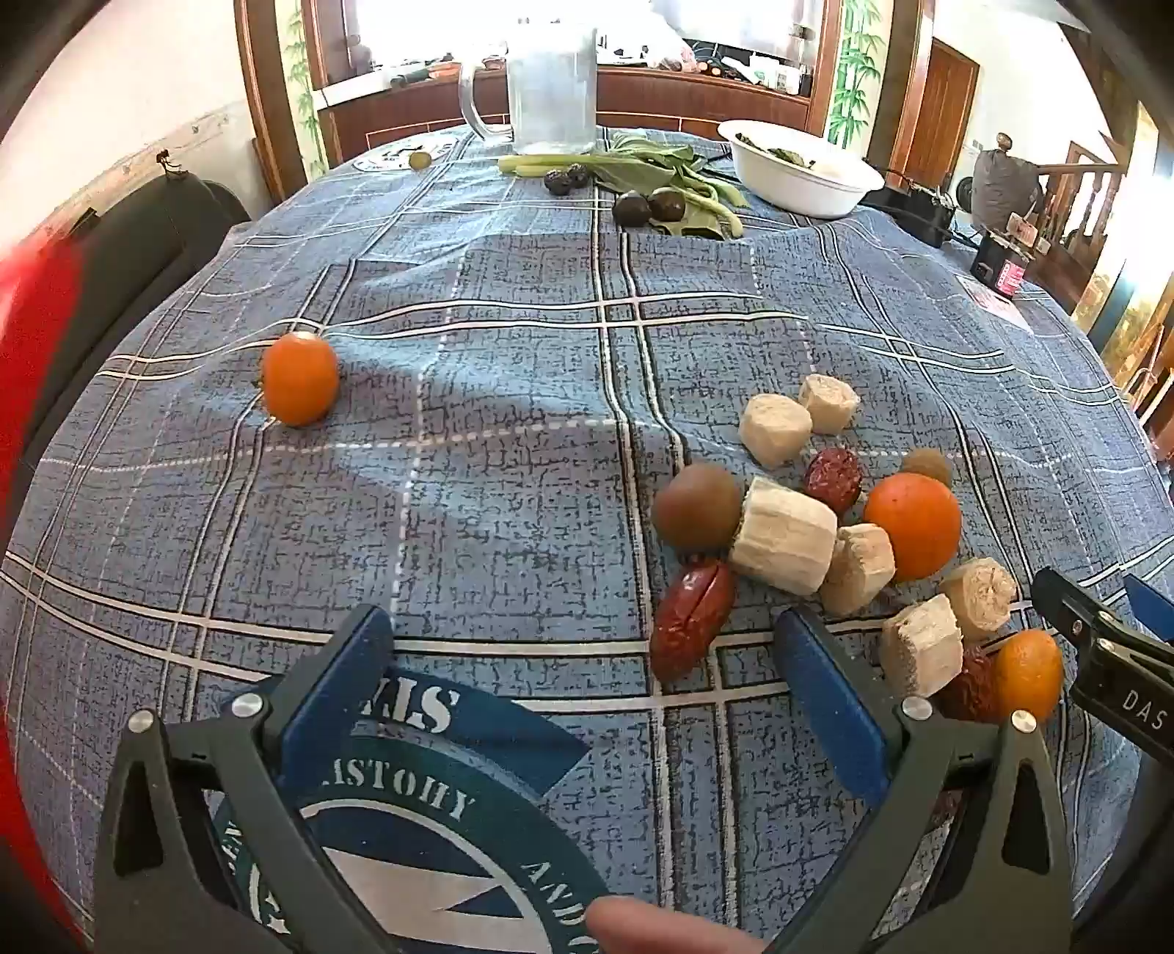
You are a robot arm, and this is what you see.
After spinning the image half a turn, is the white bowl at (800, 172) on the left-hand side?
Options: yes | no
yes
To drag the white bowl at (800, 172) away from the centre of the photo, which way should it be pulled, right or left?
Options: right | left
right
